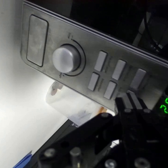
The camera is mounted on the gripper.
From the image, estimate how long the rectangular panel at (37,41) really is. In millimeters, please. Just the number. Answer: 64
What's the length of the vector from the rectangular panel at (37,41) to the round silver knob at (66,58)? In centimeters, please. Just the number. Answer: 5.6
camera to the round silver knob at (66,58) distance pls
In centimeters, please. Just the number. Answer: 19.8
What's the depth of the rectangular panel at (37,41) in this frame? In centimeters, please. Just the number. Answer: 22.3
